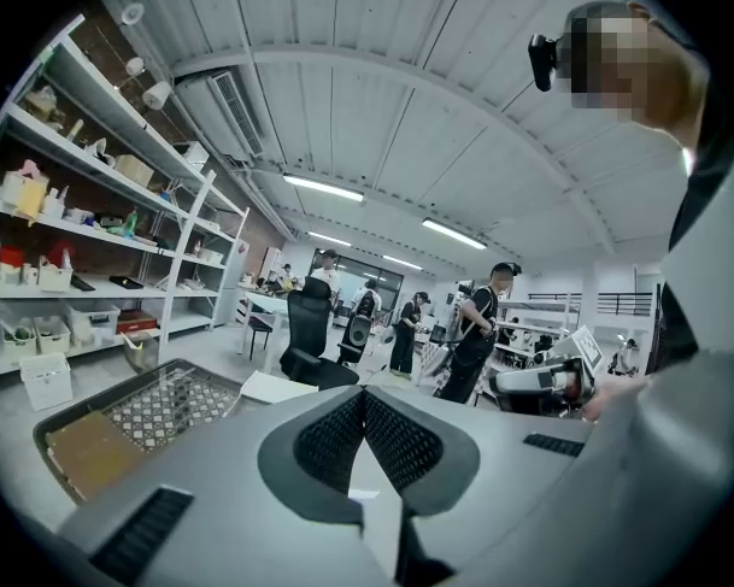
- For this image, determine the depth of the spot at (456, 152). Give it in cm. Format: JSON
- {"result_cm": 158.7}
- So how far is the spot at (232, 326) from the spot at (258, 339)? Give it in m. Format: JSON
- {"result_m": 0.650}
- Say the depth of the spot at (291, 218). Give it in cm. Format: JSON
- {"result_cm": 443.7}
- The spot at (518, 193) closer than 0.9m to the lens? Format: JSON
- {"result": false}
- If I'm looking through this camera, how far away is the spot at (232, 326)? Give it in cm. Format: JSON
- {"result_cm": 280.7}
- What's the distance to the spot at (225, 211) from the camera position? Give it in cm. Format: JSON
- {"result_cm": 236.0}
